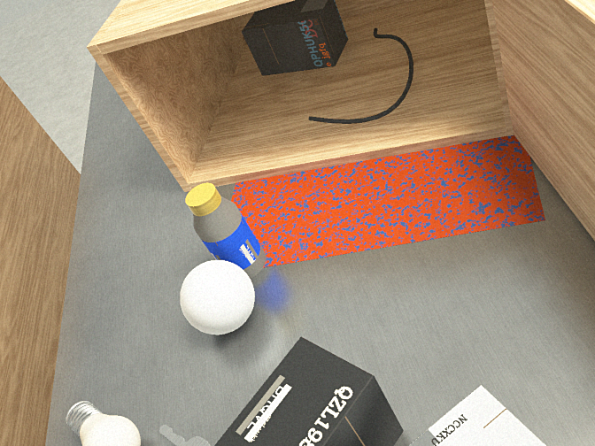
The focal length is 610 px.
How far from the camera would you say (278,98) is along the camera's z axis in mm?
798

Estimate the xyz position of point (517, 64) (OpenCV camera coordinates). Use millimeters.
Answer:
(184, -133, 505)

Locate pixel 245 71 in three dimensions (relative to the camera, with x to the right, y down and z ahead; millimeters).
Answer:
(-75, -221, 885)

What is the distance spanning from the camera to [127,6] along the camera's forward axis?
2.156 ft

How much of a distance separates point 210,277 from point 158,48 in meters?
0.327

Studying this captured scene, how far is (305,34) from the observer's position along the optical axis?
77.8 cm

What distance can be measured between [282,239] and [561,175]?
271 mm

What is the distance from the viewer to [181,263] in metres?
0.656

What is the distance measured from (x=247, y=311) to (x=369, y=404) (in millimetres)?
177

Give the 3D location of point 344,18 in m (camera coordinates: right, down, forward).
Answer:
(0.069, -0.299, 0.885)

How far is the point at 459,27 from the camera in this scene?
2.483ft

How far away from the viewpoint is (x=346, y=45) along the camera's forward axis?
829mm

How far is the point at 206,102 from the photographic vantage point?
80.5 centimetres

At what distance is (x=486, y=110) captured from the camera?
24.75 inches

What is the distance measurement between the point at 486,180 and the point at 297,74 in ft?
1.134

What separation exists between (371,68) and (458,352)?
16.69 inches

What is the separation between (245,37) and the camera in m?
0.814

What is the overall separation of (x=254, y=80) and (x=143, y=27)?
27.7cm
